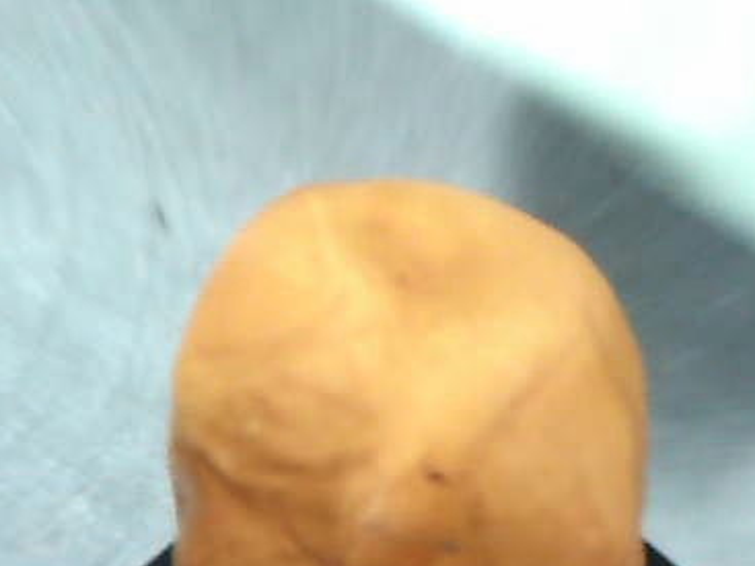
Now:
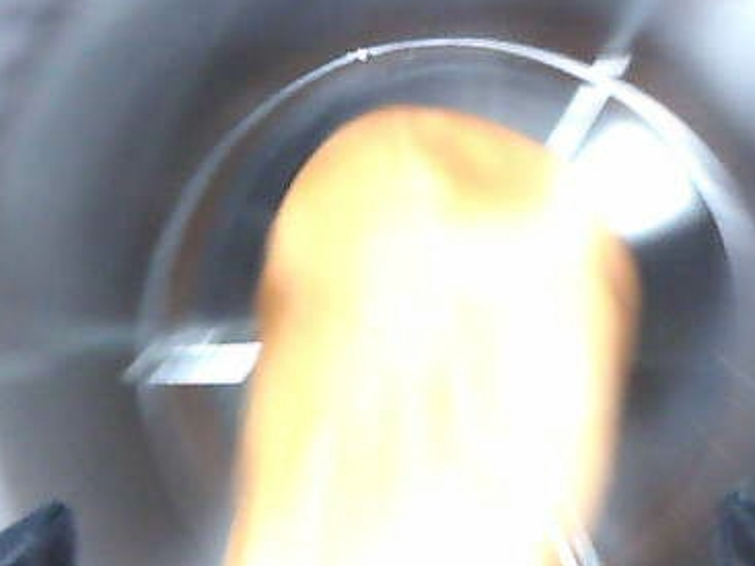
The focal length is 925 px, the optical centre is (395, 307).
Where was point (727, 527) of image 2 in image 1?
on the gripper
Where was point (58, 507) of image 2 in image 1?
on the gripper
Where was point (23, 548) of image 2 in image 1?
on the gripper
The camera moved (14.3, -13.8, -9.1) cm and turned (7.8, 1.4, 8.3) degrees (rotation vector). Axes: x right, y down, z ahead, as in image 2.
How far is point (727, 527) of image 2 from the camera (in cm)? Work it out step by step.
Match in image 1: it moves with the camera, so can't triangulate
Depth: about 12.1 cm
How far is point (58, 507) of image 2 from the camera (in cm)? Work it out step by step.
Match in image 1: it moves with the camera, so can't triangulate
Depth: about 12.4 cm
